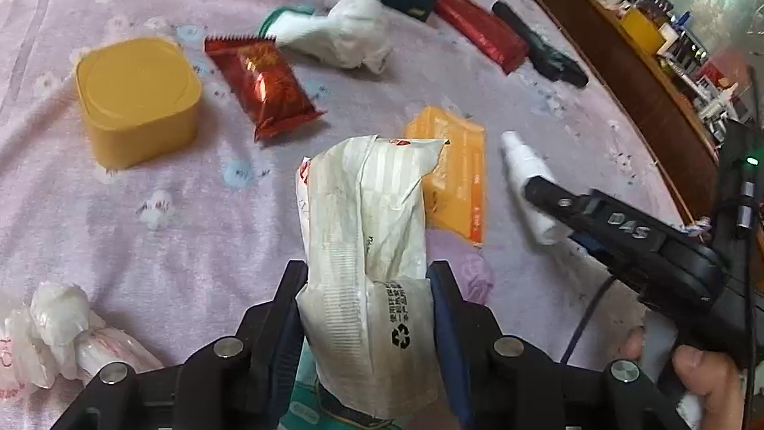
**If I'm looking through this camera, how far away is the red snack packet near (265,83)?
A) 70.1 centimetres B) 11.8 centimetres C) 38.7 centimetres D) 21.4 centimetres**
D)

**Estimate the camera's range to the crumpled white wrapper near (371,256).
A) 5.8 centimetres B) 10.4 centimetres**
B)

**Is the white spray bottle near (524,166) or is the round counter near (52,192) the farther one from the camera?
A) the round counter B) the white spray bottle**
B)

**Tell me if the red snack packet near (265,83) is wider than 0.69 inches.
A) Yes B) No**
A)

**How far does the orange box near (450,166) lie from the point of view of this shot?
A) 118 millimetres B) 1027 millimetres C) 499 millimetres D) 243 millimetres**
D)

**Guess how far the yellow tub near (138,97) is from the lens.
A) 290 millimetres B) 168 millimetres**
B)

